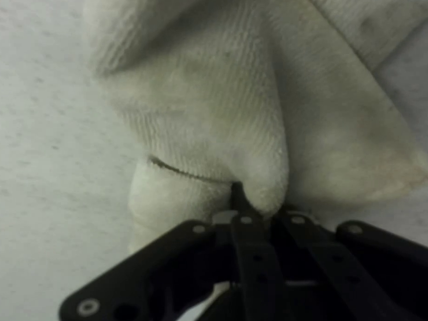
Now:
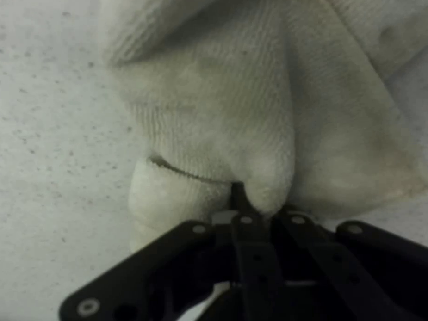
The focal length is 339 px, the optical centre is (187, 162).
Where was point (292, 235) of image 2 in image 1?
on the gripper
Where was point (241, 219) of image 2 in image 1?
on the gripper
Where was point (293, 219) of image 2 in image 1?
on the gripper
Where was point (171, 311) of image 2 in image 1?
on the gripper
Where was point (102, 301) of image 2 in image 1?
on the gripper
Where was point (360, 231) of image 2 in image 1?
on the gripper
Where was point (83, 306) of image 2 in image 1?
on the gripper
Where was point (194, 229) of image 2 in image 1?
on the gripper
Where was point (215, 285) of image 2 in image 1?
on the gripper
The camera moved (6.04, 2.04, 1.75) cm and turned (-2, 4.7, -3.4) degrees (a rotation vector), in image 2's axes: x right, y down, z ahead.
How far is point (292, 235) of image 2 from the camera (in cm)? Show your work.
Same point in image 1: it moves with the camera, so can't triangulate
Depth ≈ 11.7 cm
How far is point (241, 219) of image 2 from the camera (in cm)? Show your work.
Same point in image 1: it moves with the camera, so can't triangulate
Depth ≈ 12.8 cm
